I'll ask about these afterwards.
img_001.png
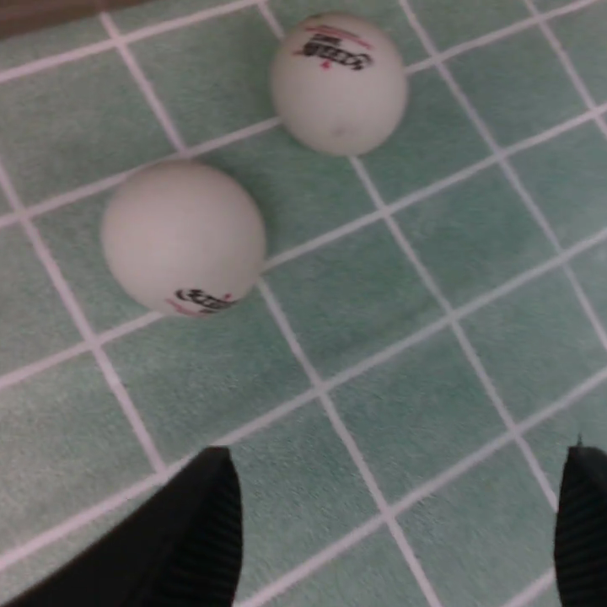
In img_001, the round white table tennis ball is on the left.
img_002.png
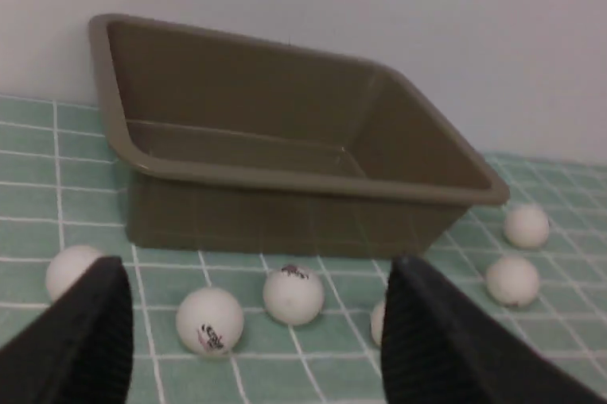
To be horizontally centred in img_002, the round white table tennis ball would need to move right.
